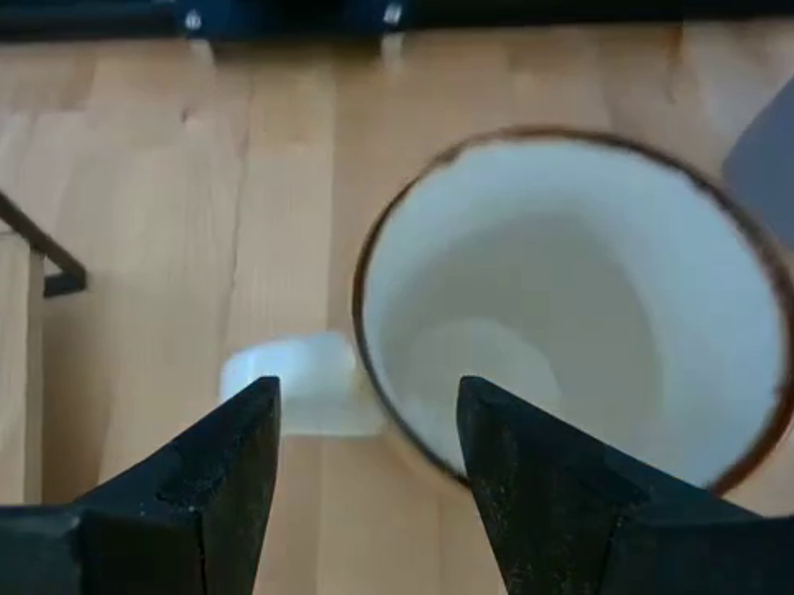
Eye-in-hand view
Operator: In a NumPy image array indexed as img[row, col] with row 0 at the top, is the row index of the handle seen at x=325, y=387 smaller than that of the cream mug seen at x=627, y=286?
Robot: no
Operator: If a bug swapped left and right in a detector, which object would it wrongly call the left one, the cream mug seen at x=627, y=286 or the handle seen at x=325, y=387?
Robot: the cream mug
